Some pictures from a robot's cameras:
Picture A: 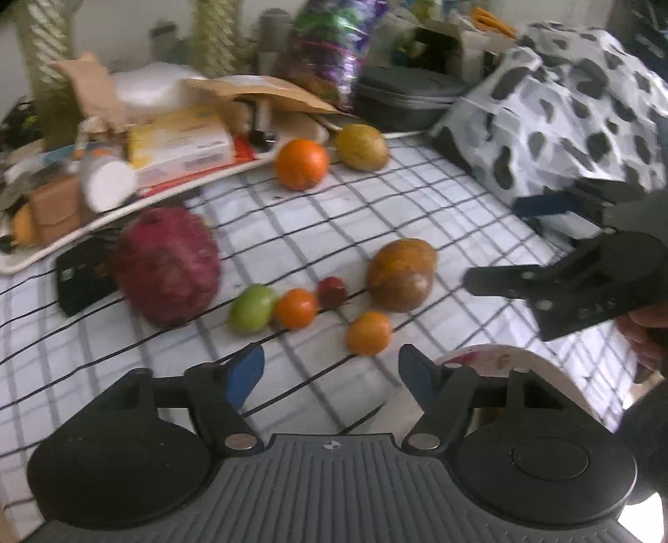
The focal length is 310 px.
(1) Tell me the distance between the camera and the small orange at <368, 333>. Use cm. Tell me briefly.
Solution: I'd say 19.7 centimetres.
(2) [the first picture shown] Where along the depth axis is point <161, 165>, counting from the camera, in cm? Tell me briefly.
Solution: Around 26.5 centimetres.
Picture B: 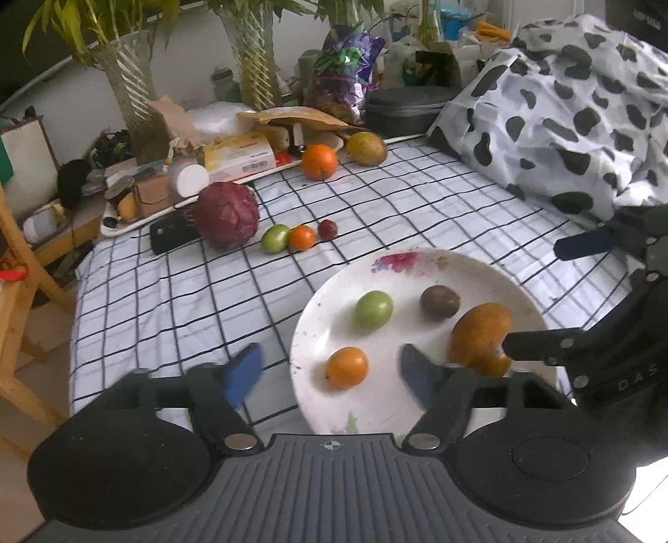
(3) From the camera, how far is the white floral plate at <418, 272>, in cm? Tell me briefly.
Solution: Roughly 27.8 centimetres from the viewpoint.
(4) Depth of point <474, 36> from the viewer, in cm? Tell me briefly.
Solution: That's 61.7 centimetres.
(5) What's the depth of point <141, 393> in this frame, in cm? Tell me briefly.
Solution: I'd estimate 7.1 centimetres.
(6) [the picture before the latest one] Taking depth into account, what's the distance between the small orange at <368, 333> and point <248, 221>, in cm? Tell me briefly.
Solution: Best guess: 15.0 centimetres.
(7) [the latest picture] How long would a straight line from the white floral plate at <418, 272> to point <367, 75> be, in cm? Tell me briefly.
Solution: Straight line: 42.5 centimetres.
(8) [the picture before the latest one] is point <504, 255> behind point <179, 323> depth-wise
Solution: Yes.
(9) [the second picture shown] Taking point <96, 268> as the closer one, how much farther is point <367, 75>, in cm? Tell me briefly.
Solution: By about 13.8 centimetres.
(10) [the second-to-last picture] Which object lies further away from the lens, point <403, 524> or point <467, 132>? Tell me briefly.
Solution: Point <467, 132> is the more distant one.
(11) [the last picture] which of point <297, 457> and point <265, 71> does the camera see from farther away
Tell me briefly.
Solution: Point <265, 71> is more distant.
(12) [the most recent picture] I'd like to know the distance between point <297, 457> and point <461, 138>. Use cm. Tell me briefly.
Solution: Roughly 51.2 centimetres in a straight line.
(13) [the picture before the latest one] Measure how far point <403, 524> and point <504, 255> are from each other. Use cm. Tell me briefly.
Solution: I get 30.9 centimetres.
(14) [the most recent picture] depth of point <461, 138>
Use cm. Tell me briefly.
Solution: It's about 43.6 centimetres away.
